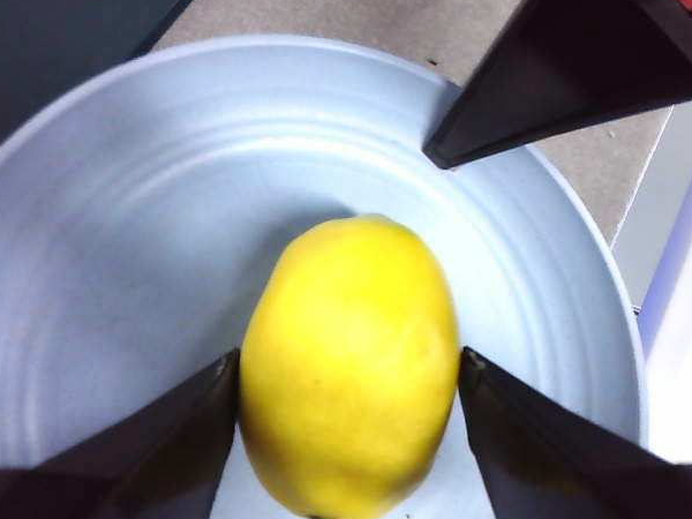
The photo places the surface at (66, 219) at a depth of 17cm.
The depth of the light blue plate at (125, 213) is 18cm.
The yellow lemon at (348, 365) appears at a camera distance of 10cm.
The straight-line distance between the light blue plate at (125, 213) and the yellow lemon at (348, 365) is 11cm.
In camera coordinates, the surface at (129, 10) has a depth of 27cm.
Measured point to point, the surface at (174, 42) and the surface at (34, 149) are 15cm apart.
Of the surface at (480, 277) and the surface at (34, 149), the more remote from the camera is the surface at (480, 277).
